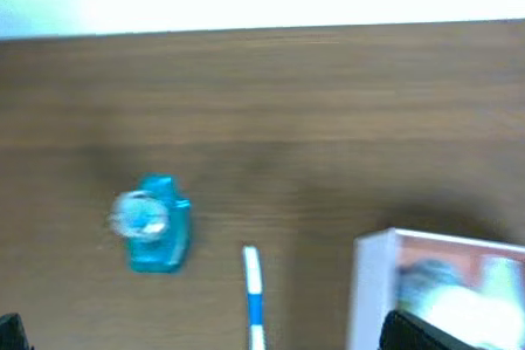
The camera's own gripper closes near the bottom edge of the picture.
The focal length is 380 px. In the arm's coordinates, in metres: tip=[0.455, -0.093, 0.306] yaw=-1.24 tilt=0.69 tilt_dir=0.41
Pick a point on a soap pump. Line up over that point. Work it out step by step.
Soap pump: at (471, 309)
Going straight down, the gripper lands at: (226, 298)
Error right in the picture ≈ 0.175 m
Error up in the picture ≈ -0.003 m
Picture right, in the arm's axes = (cos(yaw), sin(yaw)) = (cos(-1.24), sin(-1.24)) = (0.325, -0.946)
Picture up, in the arm's axes = (-sin(yaw), cos(yaw)) = (0.946, 0.325)
Move = error right · picture right + error up · picture up = 0.175 · (0.325, -0.946) + (-0.003) · (0.946, 0.325) = (0.054, -0.167) m
New position = tip + move = (0.455, -0.093) + (0.054, -0.167) = (0.509, -0.260) m
Length of the move = √(0.054² + (-0.167)²) = 0.176 m
Lined up before the move (within 0.02 m)? 0.176 ≥ 0.02, so no
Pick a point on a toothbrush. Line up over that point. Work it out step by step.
Toothbrush: at (253, 327)
Going straight down, the gripper lands at: (226, 298)
Error right in the picture ≈ 0.029 m
Error up in the picture ≈ -0.028 m
Picture right, in the arm's axes = (cos(yaw), sin(yaw)) = (cos(-1.24), sin(-1.24)) = (0.325, -0.946)
Picture up, in the arm's axes = (-sin(yaw), cos(yaw)) = (0.946, 0.325)
Move = error right · picture right + error up · picture up = 0.029 · (0.325, -0.946) + (-0.028) · (0.946, 0.325) = (-0.017, -0.037) m
New position = tip + move = (0.455, -0.093) + (-0.017, -0.037) = (0.438, -0.130) m
Length of the move = √((-0.017)² + (-0.037)²) = 0.041 m
Lined up before the move (within 0.02 m)? 0.041 ≥ 0.02, so no
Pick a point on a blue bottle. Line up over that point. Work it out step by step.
Blue bottle: at (150, 225)
Going straight down, the gripper lands at: (226, 298)
Error right in the picture ≈ -0.047 m
Error up in the picture ≈ 0.050 m
Picture right, in the arm's axes = (cos(yaw), sin(yaw)) = (cos(-1.24), sin(-1.24)) = (0.325, -0.946)
Picture up, in the arm's axes = (-sin(yaw), cos(yaw)) = (0.946, 0.325)
Move = error right · picture right + error up · picture up = -0.047 · (0.325, -0.946) + 0.050 · (0.946, 0.325) = (0.032, 0.061) m
New position = tip + move = (0.455, -0.093) + (0.032, 0.061) = (0.487, -0.032) m
Length of the move = √(0.032² + 0.061²) = 0.069 m
Lined up before the move (within 0.02 m)? 0.069 ≥ 0.02, so no
